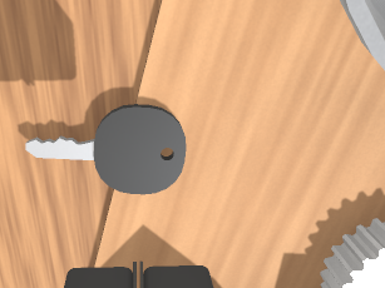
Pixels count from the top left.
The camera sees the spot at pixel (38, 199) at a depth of 13 cm.
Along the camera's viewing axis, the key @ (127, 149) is 13 cm out.
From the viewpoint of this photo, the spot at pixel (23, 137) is 13 cm away.
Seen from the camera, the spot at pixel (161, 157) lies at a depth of 13 cm.
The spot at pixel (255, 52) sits 13 cm from the camera.
